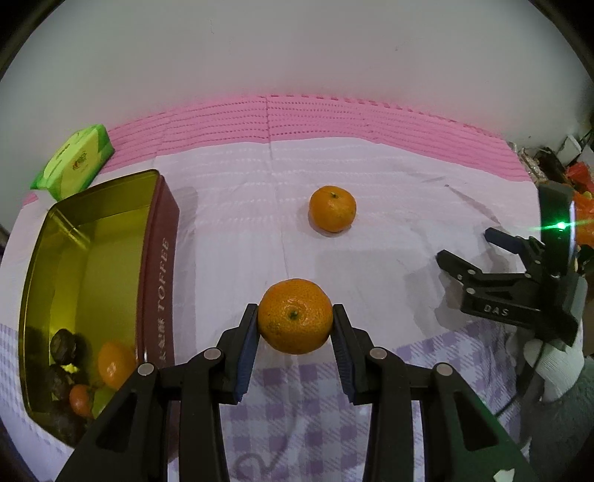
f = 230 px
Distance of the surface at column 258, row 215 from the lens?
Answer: 19.8 cm
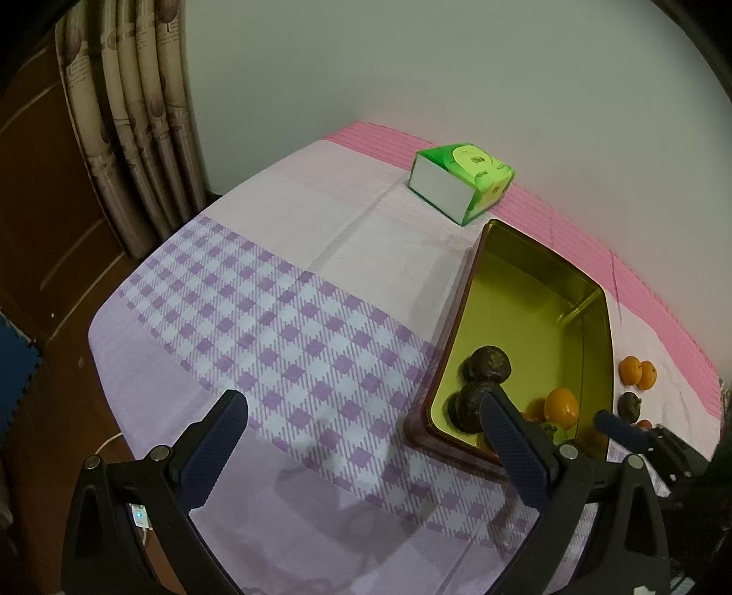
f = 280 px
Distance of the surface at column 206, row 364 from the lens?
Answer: 19.9 cm
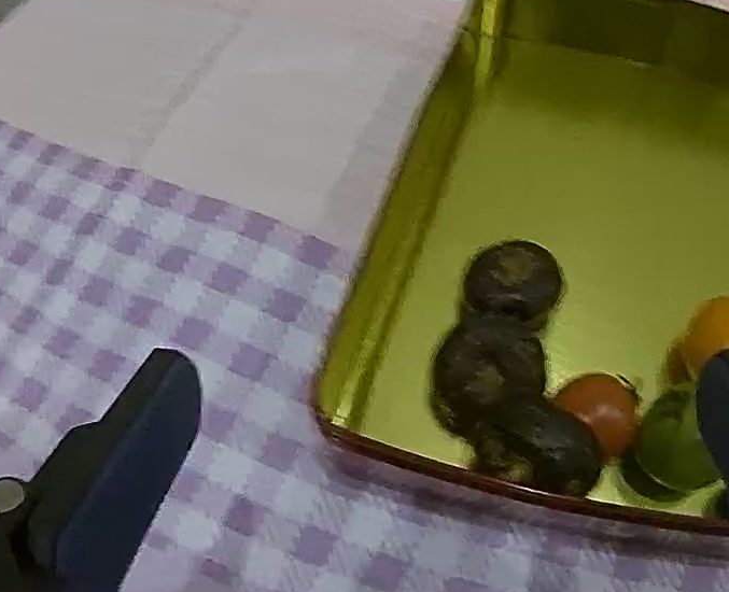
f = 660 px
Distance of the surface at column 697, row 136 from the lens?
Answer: 28.5 cm
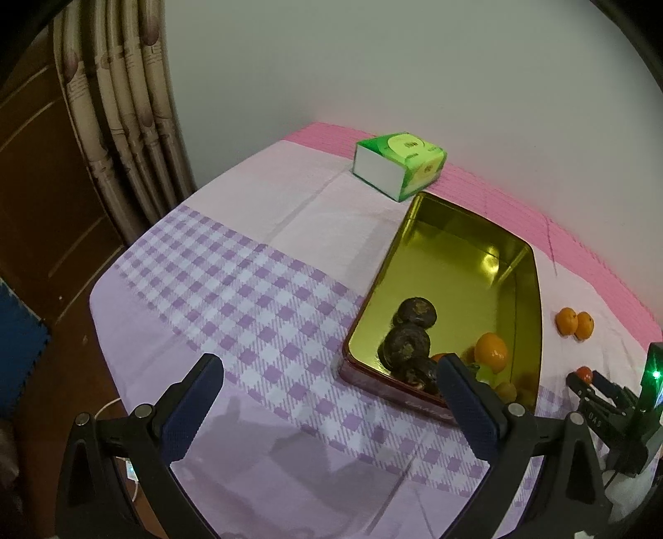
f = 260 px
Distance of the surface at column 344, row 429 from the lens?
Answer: 18.0 cm
